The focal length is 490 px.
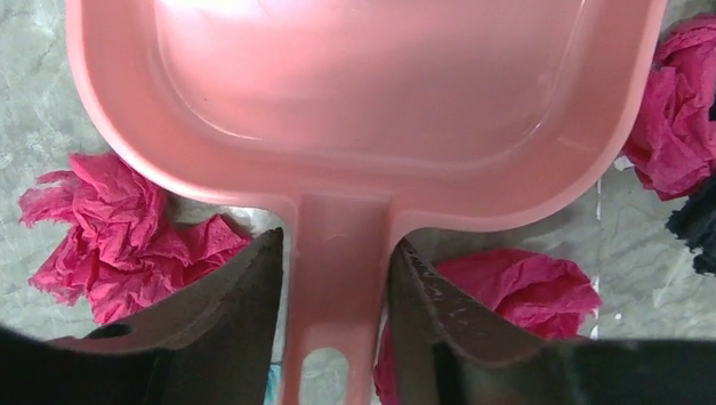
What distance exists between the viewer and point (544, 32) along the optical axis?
135mm

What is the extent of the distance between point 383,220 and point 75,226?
0.09m

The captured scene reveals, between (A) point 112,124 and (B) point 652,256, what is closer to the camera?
(A) point 112,124

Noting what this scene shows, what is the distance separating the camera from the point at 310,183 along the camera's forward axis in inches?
5.24

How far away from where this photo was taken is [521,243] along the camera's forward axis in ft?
0.55

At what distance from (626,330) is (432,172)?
0.337 ft

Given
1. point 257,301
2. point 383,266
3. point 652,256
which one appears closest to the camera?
point 257,301

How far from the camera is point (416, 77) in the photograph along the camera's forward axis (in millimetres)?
141

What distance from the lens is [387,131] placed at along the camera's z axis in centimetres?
14.7

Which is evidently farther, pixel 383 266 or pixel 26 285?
pixel 26 285

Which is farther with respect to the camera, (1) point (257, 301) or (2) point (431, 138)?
(2) point (431, 138)

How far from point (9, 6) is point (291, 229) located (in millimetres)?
103

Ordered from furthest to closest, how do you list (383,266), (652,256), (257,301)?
1. (652,256)
2. (383,266)
3. (257,301)

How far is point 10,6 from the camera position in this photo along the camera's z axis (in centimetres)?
13.5

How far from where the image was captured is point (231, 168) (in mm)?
137

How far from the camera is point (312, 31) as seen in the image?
13.7 centimetres

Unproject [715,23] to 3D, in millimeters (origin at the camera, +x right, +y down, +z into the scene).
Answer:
(94, -47, 127)

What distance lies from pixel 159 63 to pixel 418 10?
0.07 metres

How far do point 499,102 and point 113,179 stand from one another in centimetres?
11.4

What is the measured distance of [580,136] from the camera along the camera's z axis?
5.13 inches

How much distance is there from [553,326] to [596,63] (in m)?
0.08

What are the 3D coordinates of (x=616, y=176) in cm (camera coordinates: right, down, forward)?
(8.3, -0.8, 15.8)

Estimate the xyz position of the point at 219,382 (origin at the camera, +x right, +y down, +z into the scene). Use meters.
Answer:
(-0.023, 0.030, 0.082)
